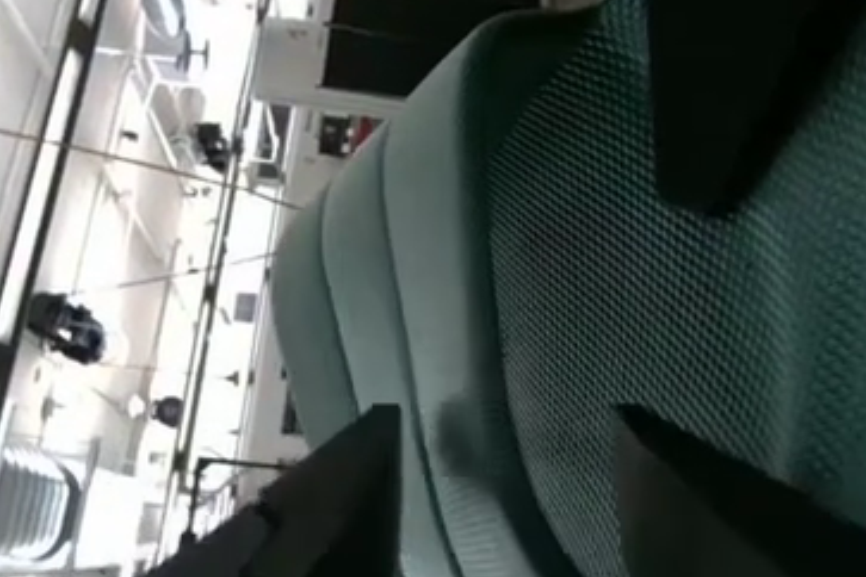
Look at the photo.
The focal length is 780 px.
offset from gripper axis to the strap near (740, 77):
0.03 m right; 0.05 m up
